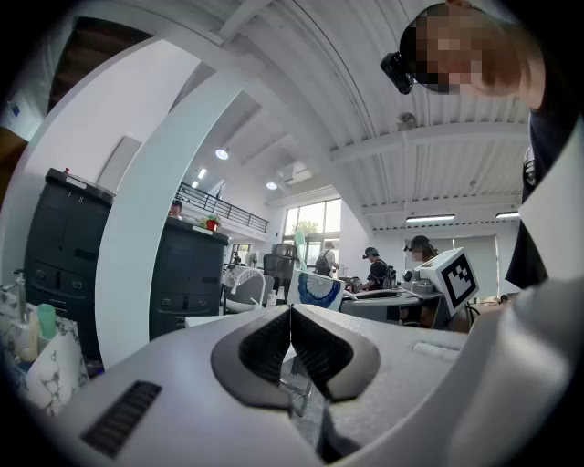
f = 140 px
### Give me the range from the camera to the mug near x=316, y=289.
roughly 165 millimeters

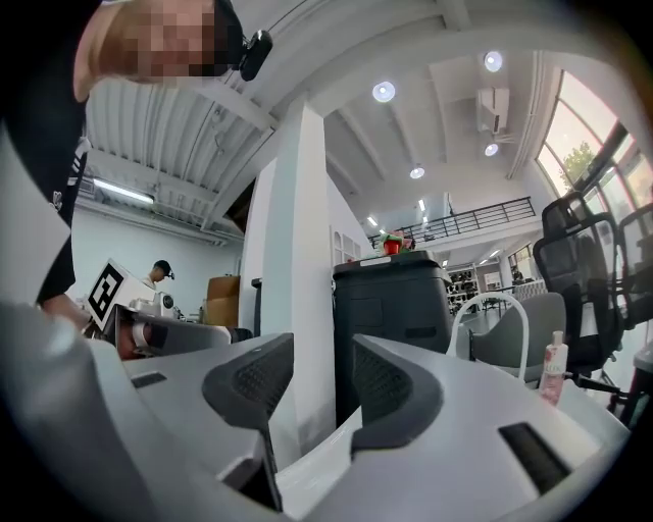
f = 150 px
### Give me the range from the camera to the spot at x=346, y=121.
roughly 3383 millimeters

